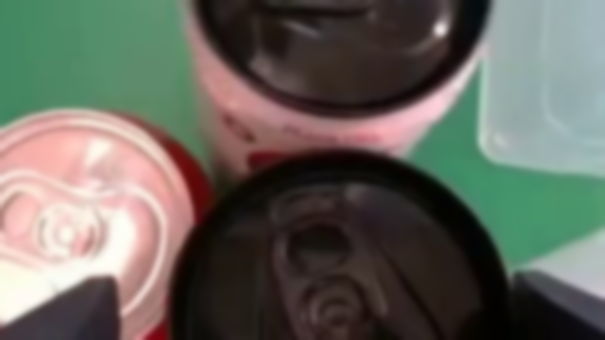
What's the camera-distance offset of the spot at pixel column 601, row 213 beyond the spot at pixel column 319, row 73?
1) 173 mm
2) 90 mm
1
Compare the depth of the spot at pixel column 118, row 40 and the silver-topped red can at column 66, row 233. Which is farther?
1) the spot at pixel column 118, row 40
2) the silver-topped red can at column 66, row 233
1
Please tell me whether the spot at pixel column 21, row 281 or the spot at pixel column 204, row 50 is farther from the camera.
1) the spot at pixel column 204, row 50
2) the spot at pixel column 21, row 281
2
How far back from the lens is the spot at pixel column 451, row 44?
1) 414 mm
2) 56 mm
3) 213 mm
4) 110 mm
4
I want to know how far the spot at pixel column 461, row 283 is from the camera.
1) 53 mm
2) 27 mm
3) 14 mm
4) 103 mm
4
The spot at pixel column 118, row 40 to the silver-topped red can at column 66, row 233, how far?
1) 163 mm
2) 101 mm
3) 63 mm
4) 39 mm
1
